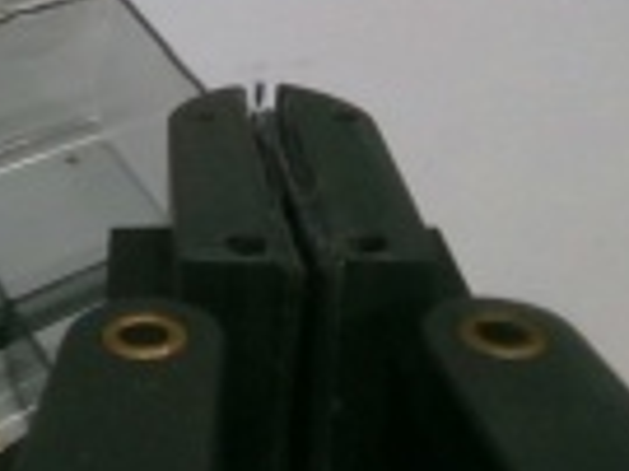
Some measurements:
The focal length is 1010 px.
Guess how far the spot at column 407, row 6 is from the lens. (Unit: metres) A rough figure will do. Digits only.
0.36

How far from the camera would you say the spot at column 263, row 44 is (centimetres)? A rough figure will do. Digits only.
32

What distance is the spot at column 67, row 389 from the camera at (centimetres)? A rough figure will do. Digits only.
7

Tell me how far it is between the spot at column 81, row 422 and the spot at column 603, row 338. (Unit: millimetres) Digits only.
242

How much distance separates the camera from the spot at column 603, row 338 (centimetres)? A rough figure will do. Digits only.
29

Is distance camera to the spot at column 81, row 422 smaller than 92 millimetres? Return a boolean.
True

